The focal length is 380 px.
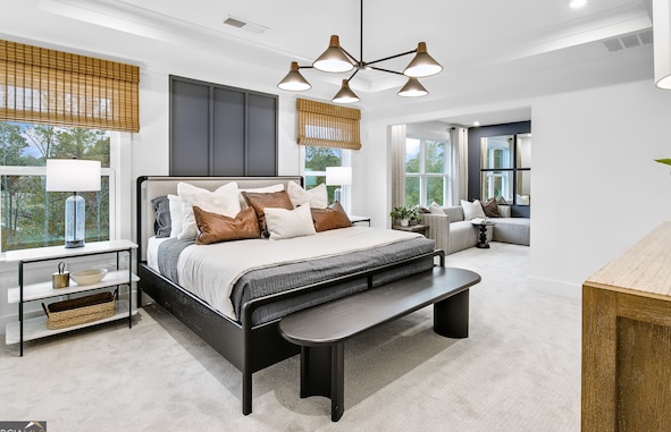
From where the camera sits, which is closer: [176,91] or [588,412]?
[588,412]

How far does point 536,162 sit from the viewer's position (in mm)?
4311

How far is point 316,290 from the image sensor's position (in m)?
2.49

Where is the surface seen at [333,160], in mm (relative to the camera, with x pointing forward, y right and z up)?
(5852, -33, 854)

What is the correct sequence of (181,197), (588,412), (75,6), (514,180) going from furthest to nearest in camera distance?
(514,180), (181,197), (75,6), (588,412)

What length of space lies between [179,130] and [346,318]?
2927 millimetres

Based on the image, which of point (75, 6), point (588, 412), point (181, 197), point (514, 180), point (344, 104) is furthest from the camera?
point (514, 180)

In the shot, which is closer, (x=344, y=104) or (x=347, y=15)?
(x=347, y=15)

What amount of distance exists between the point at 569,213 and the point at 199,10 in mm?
4095

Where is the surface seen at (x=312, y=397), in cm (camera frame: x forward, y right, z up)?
(226, -13, -106)

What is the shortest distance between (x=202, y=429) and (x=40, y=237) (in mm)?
2557

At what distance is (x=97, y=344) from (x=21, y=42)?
2.51 meters

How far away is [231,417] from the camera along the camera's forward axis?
6.78ft

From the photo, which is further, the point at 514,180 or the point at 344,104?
the point at 514,180

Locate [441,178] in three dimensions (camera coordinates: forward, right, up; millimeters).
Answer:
(8347, 2314, 823)

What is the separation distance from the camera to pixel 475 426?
1976 mm

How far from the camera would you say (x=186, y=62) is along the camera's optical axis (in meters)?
3.84

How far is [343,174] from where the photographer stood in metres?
5.20

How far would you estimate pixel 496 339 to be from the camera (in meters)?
3.03

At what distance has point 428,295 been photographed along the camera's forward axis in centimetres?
263

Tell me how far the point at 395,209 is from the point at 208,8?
412 cm

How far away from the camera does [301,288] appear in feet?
7.84

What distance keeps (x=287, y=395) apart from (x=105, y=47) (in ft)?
10.8
